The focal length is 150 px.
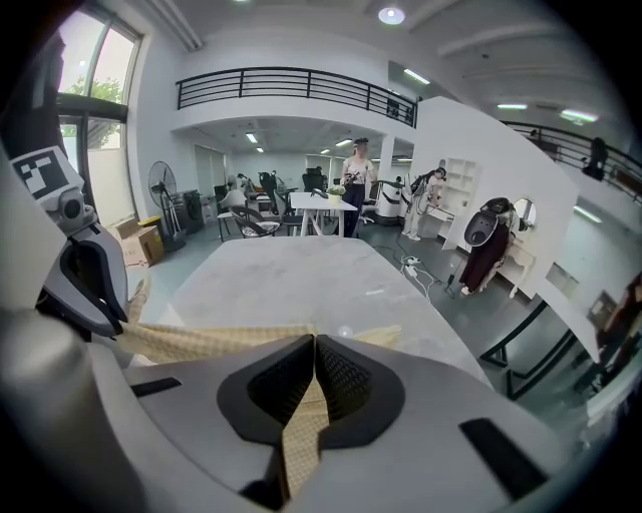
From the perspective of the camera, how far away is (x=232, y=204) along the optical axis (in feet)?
7.092

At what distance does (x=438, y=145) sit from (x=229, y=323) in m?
4.614

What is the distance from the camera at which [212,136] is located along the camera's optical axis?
10.514 feet

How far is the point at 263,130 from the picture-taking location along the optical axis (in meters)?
3.364

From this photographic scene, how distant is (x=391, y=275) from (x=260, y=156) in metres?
5.970

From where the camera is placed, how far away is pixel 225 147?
3.979 m

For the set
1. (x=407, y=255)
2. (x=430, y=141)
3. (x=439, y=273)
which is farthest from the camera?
(x=430, y=141)

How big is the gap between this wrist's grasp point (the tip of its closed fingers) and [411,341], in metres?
0.267

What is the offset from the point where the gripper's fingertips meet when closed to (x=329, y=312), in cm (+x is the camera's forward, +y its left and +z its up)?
(20.9, -3.5, -5.7)

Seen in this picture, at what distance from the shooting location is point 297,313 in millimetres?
310

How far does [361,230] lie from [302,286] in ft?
9.531

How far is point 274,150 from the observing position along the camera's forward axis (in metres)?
4.544

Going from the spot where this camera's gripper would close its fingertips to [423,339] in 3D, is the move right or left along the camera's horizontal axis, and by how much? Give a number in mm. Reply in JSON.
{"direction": "right", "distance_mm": 228}

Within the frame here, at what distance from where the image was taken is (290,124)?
9.995 feet

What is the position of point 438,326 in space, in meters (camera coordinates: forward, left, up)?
(0.278, -0.283, -0.151)

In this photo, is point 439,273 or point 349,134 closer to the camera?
point 439,273

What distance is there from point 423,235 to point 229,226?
427.5 centimetres

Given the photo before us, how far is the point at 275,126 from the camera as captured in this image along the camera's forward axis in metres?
3.160

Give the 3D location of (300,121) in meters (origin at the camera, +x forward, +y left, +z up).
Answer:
(2.844, 0.389, 3.335)

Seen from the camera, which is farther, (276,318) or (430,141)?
(430,141)

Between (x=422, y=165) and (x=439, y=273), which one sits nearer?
(x=439, y=273)

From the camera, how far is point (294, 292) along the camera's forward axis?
364mm

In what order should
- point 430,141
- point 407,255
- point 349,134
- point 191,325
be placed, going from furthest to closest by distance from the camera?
point 349,134 → point 430,141 → point 407,255 → point 191,325

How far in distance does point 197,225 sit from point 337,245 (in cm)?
343.7

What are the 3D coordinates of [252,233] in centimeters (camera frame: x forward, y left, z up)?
(151.6, 68.2, 28.7)

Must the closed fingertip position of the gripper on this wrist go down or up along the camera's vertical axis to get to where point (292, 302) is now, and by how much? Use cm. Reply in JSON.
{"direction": "down", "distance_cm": 4.1}

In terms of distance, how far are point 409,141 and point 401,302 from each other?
15.999 feet
